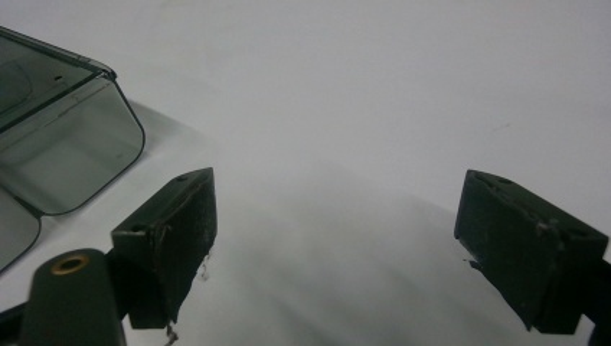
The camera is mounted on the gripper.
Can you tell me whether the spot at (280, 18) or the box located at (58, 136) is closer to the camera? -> The box located at (58, 136)
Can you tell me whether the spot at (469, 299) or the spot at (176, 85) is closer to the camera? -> The spot at (469, 299)
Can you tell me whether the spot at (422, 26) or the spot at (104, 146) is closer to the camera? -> The spot at (104, 146)
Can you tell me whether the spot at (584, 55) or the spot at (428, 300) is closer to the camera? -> The spot at (428, 300)
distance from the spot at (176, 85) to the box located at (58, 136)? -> 99 millimeters
